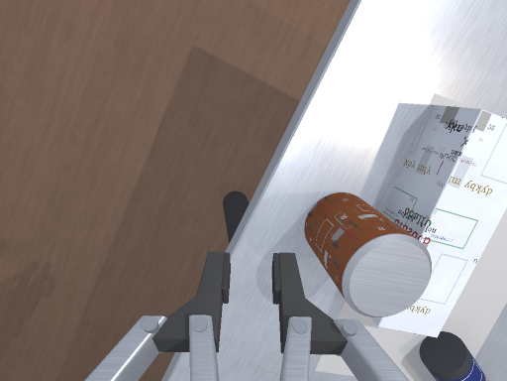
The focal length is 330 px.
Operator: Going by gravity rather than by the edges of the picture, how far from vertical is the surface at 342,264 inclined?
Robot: approx. 1 deg
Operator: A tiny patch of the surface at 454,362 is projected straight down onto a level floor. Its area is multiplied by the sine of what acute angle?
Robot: approx. 0 deg
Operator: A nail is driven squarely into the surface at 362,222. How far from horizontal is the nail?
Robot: approx. 0 deg
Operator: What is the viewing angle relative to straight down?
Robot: approx. 19 deg
